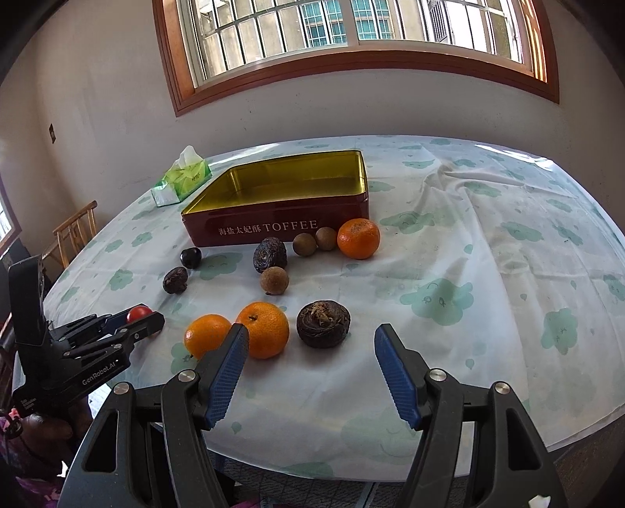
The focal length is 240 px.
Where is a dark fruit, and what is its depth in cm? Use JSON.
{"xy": [323, 322], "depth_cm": 15.7}
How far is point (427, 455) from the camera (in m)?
0.04
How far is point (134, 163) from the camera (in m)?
1.01
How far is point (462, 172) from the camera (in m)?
0.35
